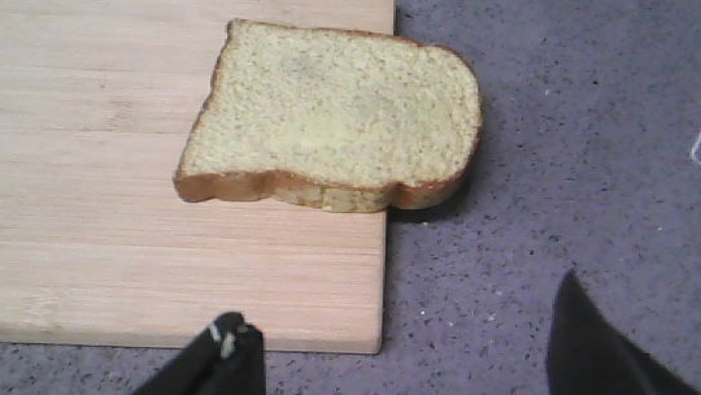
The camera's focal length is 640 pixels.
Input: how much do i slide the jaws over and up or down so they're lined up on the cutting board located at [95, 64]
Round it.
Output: left by 0.17 m / up by 0.00 m
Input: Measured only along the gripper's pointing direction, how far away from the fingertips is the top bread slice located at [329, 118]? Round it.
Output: approx. 0.21 m
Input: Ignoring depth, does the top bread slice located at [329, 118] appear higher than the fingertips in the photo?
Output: yes
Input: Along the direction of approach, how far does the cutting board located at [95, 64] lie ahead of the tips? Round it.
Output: approx. 0.27 m
